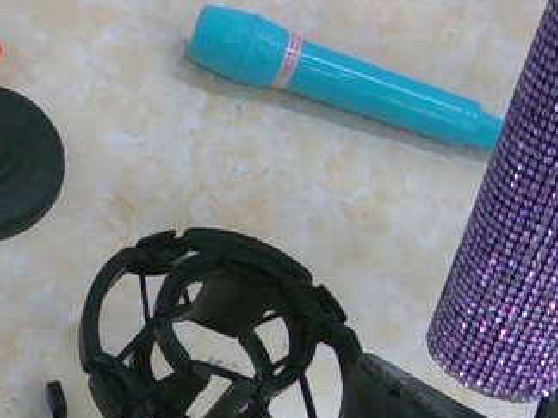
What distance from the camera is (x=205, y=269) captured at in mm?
247

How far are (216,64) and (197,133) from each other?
0.048 metres

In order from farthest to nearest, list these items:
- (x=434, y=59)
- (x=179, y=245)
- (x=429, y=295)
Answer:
1. (x=434, y=59)
2. (x=429, y=295)
3. (x=179, y=245)

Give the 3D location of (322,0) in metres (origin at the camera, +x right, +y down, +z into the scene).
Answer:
(0.029, -0.158, 0.603)

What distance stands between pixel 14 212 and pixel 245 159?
0.525 feet

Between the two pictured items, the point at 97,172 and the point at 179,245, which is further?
the point at 97,172

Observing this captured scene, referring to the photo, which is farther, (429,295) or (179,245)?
(429,295)

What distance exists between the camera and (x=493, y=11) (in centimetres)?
65.2

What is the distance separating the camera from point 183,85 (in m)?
0.521

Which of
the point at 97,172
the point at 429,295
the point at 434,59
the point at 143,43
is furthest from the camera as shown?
the point at 434,59

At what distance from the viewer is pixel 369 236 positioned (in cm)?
50.3

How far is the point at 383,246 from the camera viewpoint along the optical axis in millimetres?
502

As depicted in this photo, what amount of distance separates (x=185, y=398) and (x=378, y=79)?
34.9cm

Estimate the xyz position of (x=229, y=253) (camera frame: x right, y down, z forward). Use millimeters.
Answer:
(-17, 15, 249)

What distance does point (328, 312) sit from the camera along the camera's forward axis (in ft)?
0.894

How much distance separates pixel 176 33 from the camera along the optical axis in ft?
1.785

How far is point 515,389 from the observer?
0.205 m

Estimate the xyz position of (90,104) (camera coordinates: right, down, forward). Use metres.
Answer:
(-0.126, -0.071, 0.490)

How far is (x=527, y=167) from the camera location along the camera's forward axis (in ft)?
0.591

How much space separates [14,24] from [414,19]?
30.5 centimetres

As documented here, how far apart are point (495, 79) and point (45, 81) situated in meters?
0.336

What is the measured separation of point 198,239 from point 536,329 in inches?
4.65

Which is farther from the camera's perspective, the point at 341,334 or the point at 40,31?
the point at 40,31
